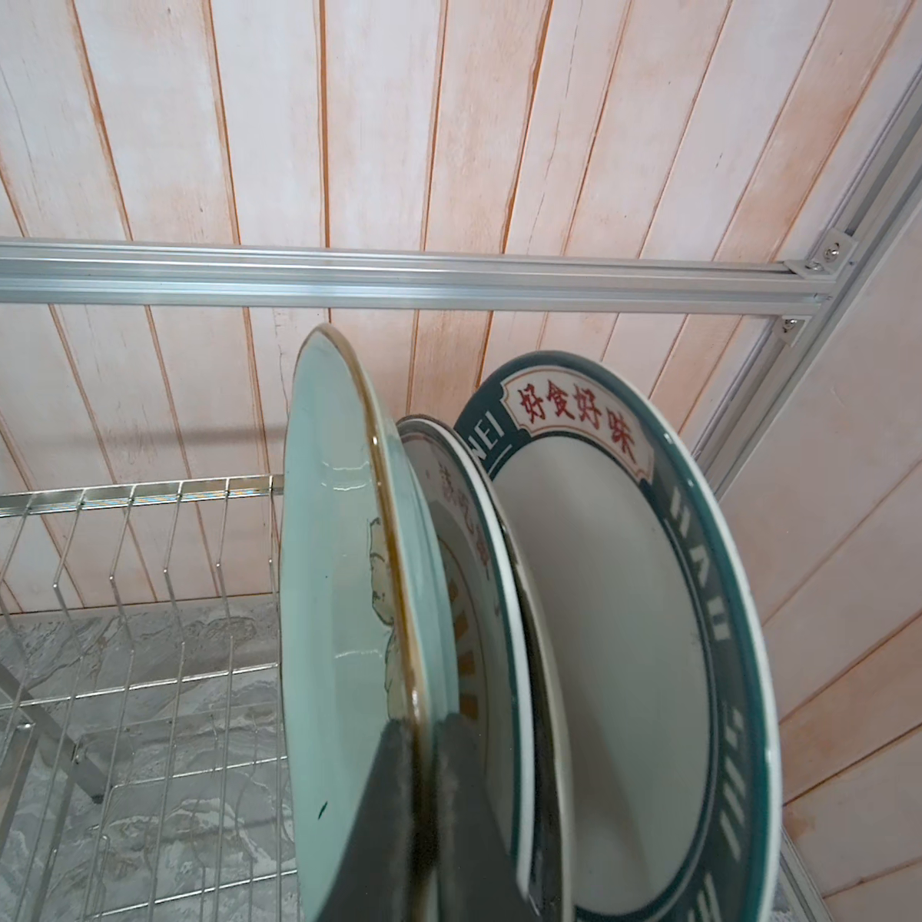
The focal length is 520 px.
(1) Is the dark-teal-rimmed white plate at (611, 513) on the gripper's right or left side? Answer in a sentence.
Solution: With the gripper as reference, the dark-teal-rimmed white plate at (611, 513) sits to the right.
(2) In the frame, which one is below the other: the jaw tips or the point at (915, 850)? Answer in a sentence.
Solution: In the frame, the point at (915, 850) is below the jaw tips.
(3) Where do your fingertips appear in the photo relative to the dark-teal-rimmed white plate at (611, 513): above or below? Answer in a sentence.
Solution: In the photo, the fingertips are below the dark-teal-rimmed white plate at (611, 513).
